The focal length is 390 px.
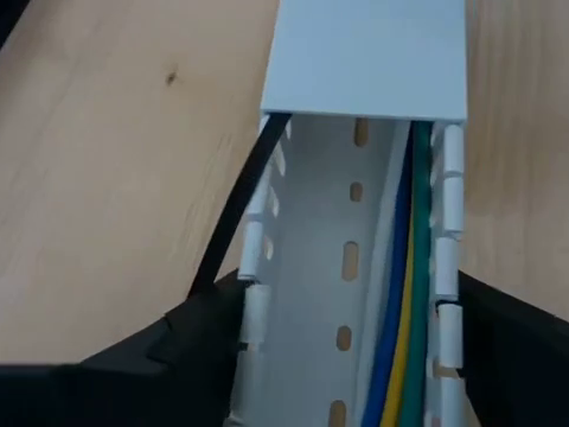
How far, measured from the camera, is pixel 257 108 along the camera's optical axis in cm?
15.3

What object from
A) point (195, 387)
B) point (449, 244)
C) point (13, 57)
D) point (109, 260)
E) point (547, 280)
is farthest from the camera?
point (13, 57)

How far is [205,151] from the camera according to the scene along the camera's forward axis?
151 mm

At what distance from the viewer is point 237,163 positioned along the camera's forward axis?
147mm

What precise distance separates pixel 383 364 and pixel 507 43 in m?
0.131

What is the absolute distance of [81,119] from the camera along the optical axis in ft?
0.544

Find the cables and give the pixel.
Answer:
[403,295]

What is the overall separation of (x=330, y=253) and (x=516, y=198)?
0.066 metres

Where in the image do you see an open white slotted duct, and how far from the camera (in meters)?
(346, 237), 0.129 meters

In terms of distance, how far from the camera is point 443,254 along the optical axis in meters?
0.090

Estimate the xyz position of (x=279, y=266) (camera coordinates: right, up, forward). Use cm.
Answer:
(-0.2, -1.8, 12.9)

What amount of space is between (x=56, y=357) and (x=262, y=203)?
3.71 inches

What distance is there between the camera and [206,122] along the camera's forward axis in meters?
0.155

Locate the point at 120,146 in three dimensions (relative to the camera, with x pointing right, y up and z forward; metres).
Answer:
(-0.065, 0.027, 0.158)

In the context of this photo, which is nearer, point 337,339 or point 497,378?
point 497,378

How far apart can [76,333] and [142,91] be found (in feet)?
0.320

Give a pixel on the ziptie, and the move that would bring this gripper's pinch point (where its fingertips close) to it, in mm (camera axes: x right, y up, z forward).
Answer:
(243, 203), offset (-29, 22, -14)

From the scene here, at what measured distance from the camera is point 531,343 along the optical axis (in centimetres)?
6.4

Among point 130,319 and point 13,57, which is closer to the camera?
point 130,319

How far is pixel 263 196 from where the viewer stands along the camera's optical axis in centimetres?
9.8
